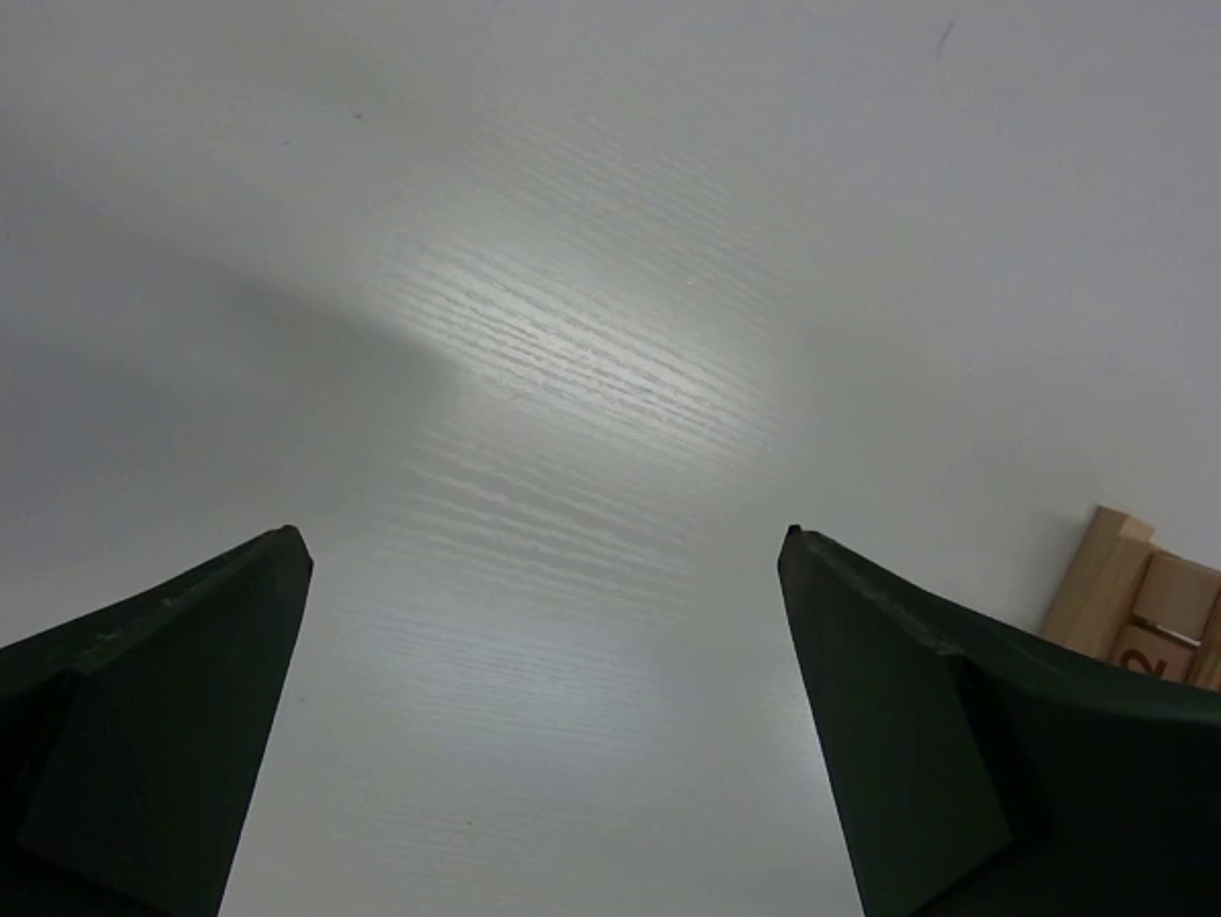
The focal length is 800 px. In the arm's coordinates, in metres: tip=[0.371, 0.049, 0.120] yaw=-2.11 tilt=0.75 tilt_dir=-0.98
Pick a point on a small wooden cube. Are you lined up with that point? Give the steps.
Small wooden cube: at (1142, 650)
Where the gripper would land if lowered vertically: (418, 438)
Gap right in the picture ≈ 0.318 m
Gap up in the picture ≈ -0.117 m
Picture right, in the arm's axes = (cos(yaw), sin(yaw)) = (cos(-2.11), sin(-2.11)) = (-0.513, -0.858)
Picture up, in the arm's axes = (-sin(yaw), cos(yaw)) = (0.858, -0.513)
Move = gap right · picture right + gap up · picture up = 0.318 · (-0.513, -0.858) + (-0.117) · (0.858, -0.513) = (-0.264, -0.213) m
Target = tip + move = (0.371, 0.049) + (-0.264, -0.213) = (0.107, -0.164) m
Length of the move = √((-0.264)² + (-0.213)²) = 0.339 m
Lined up (within 0.02 m)? 0.339 ≥ 0.02, so no
